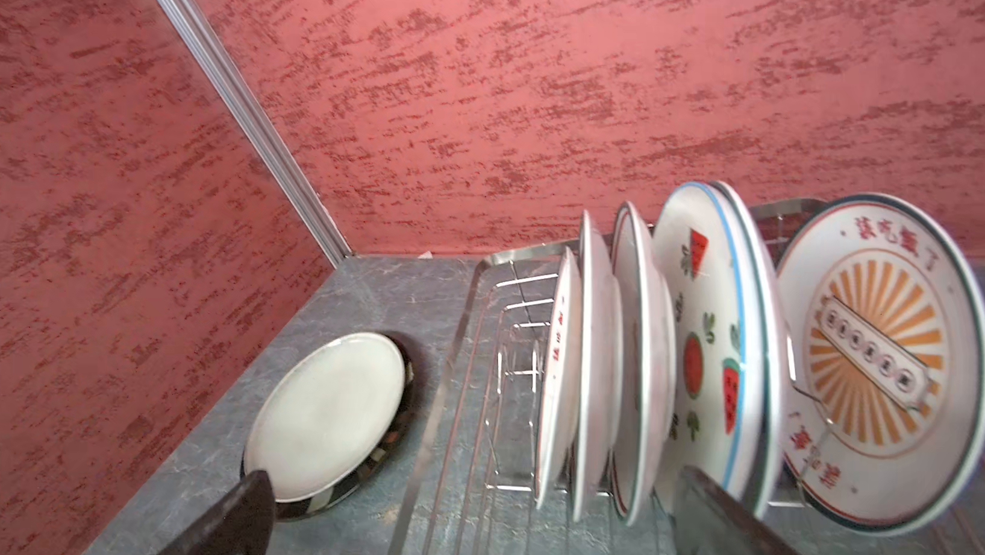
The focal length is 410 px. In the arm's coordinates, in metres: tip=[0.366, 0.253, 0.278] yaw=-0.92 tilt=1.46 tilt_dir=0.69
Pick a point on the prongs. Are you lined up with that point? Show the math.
Prongs: pixel (520, 374)
Going straight down, the gripper lands: below the picture
Error right in the picture ≈ -0.035 m
Error up in the picture ≈ 0.261 m
Picture right, in the arm's axes = (cos(yaw), sin(yaw)) = (cos(-0.92), sin(-0.92)) = (0.606, -0.796)
Picture up, in the arm's axes = (-sin(yaw), cos(yaw)) = (0.796, 0.606)
Move = error right · picture right + error up · picture up = -0.035 · (0.606, -0.796) + 0.261 · (0.796, 0.606) = (0.187, 0.186) m
Goal = tip + move = (0.366, 0.253) + (0.187, 0.186) = (0.553, 0.439) m
Length of the move = √(0.187² + 0.186²) = 0.264 m
Lined up (within 0.02 m)? 0.264 ≥ 0.02, so no
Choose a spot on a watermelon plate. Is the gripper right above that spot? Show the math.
Watermelon plate: pixel (703, 350)
Going straight down, the gripper lands: below the picture
Error right in the picture ≈ 0.107 m
Error up in the picture ≈ 0.134 m
Picture right, in the arm's axes = (cos(yaw), sin(yaw)) = (cos(-0.92), sin(-0.92)) = (0.606, -0.796)
Picture up, in the arm's axes = (-sin(yaw), cos(yaw)) = (0.796, 0.606)
Move = error right · picture right + error up · picture up = 0.107 · (0.606, -0.796) + 0.134 · (0.796, 0.606) = (0.172, -0.004) m
Goal = tip + move = (0.366, 0.253) + (0.172, -0.004) = (0.538, 0.249) m
Length of the move = √(0.172² + (-0.004)²) = 0.172 m
Lined up (within 0.02 m)? 0.172 ≥ 0.02, so no
